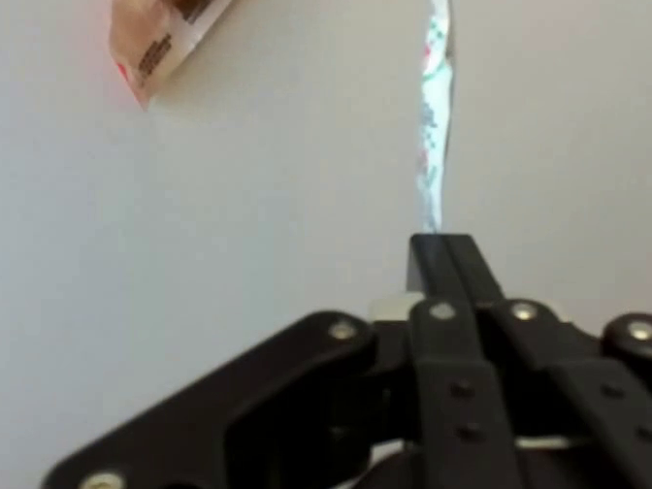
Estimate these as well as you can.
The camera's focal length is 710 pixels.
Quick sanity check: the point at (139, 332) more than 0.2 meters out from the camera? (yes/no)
yes
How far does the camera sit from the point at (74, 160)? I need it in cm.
24 centimeters
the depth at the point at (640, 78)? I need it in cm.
33 centimeters
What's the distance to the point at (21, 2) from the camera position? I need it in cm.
22 centimeters
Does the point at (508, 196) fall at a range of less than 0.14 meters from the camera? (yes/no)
no
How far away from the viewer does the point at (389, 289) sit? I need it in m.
0.33 meters
